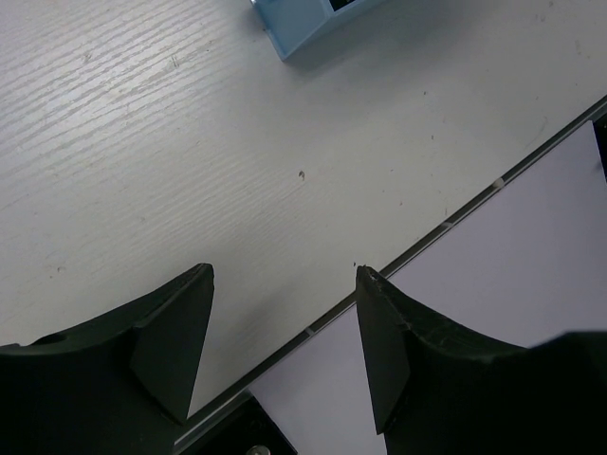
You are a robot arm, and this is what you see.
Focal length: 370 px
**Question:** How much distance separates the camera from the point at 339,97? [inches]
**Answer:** In this image, the depth of the point at 339,97 is roughly 10.5 in.

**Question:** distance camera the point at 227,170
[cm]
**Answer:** In this image, the depth of the point at 227,170 is roughly 24.7 cm.

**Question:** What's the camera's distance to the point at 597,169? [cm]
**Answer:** Along the camera's viewing axis, the point at 597,169 is 37.2 cm out.

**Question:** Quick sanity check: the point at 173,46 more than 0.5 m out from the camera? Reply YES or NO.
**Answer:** NO.

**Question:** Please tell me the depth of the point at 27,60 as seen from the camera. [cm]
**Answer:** The distance between the lens and the point at 27,60 is 20.2 cm.

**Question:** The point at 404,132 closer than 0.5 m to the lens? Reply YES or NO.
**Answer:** YES.

